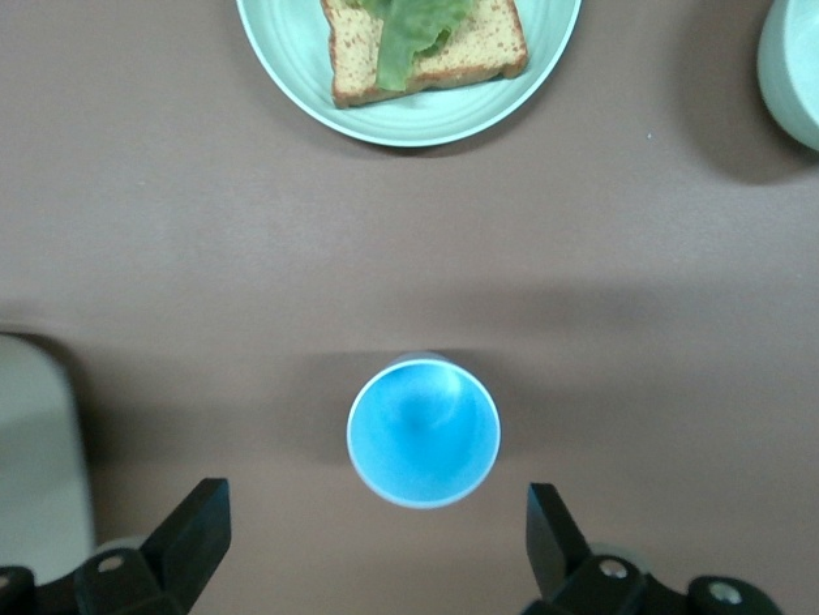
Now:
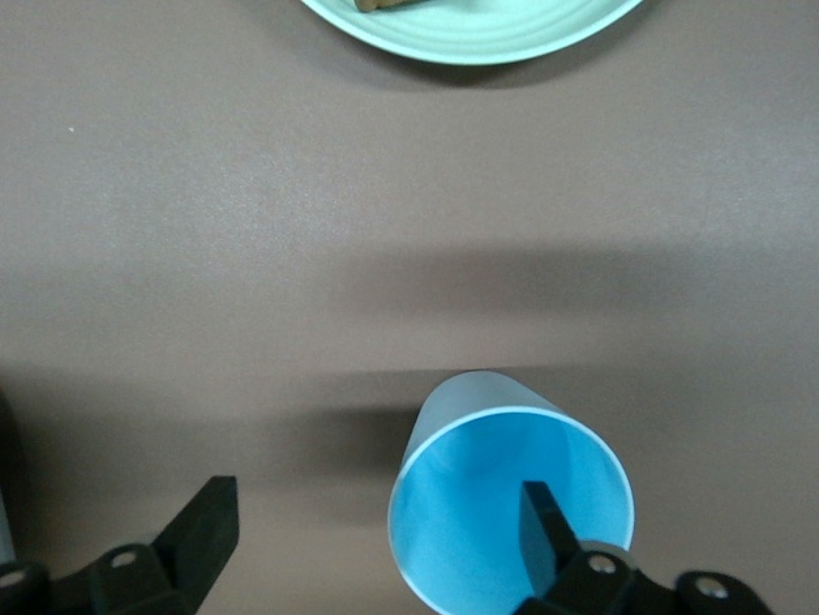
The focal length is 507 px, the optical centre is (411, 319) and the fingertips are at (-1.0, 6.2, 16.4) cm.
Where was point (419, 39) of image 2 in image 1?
[376, 127]
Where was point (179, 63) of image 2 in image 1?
[215, 139]
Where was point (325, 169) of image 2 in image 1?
[314, 211]
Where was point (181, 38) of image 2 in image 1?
[217, 123]
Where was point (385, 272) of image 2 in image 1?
[354, 282]
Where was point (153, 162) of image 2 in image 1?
[196, 205]
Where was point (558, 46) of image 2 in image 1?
[469, 133]
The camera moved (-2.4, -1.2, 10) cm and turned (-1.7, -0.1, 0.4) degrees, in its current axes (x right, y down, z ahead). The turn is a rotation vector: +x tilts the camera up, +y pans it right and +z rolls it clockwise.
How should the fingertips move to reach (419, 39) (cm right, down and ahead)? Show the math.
In image 1: (376, 127)
Lens distortion: small
Corrected for the turn = (376, 127) rotated by (1.7, 0.1, -0.4) degrees = (375, 110)
Disparity in y = 110 - 39 = 71 px
Pixels from centre = 110 - 319 = -209 px
Depth = (focal length * move down - pixels from centre * move ahead) / disparity = (507 * (-1.2) - (-209) * 10) / 71 = (-608.4 - (-2090)) / 71 = 1481.6 / 71 = 20.9 cm
Right of the camera = (x - centre x) * depth / focal length = (419 - 411) * 20.9 / 507 = 0.3 cm
Down from the camera = (y - centre y) * depth / focal length = (39 - 319) * 20.9 / 507 = -11.5 cm
From the fingertips = (right, down, depth) - fingertips = (0.3, -11.5, 20.9) - (-1.0, 6.2, 16.4) = (1.3, -17.7, 4.5) cm
Between the fingers? no
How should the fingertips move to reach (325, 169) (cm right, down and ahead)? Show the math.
In image 1: (314, 211)
Lens distortion: small
Corrected for the turn = (314, 211) rotated by (1.7, 0.1, -0.4) degrees = (313, 196)
Disparity in y = 196 - 169 = 27 px
Pixels from centre = 196 - 319 = -123 px
Depth = (focal length * move down - pixels from centre * move ahead) / disparity = (507 * (-1.2) - (-123) * 10) / 27 = (-608.4 - (-1230)) / 27 = 621.6 / 27 = 23.0 cm
Right of the camera = (x - centre x) * depth / focal length = (325 - 411) * 23.0 / 507 = -3.9 cm
Down from the camera = (y - centre y) * depth / focal length = (169 - 319) * 23.0 / 507 = -6.8 cm
From the fingertips = (right, down, depth) - fingertips = (-3.9, -6.8, 23.0) - (-1.0, 6.2, 16.4) = (-2.9, -13.0, 6.6) cm
Between the fingers? no
